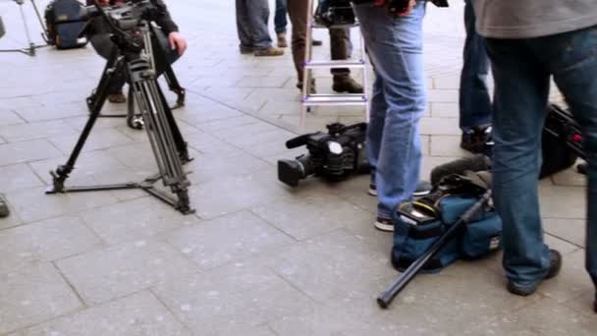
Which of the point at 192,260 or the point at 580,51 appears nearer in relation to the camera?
the point at 580,51

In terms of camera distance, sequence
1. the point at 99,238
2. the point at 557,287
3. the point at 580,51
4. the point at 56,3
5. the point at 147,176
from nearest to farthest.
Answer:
the point at 580,51 → the point at 557,287 → the point at 99,238 → the point at 147,176 → the point at 56,3

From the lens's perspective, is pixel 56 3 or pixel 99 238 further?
pixel 56 3

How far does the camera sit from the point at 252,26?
8016 millimetres

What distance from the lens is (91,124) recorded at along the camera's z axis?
4.00m

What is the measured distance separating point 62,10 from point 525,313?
616cm

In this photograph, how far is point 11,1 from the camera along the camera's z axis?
14.4m

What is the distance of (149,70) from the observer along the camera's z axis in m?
3.82

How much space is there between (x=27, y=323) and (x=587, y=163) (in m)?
2.23

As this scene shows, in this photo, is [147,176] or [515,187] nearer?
[515,187]

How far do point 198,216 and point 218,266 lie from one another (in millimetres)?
611

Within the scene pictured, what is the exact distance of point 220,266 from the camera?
3.16 meters

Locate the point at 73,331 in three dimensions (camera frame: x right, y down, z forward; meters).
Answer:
(-0.87, 0.63, 2.69)

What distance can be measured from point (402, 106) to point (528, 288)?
1014 mm

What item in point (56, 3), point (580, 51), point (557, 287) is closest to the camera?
point (580, 51)

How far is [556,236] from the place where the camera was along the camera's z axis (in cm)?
335

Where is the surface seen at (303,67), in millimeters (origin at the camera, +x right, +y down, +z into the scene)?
(45, -835, 5797)

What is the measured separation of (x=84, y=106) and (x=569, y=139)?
13.2ft

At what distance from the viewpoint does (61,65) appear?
26.1ft

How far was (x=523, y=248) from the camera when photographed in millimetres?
2756

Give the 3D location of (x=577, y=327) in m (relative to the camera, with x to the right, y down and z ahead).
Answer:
(1.04, 0.60, 2.61)

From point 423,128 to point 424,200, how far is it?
2.03 meters

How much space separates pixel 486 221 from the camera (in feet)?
10.0
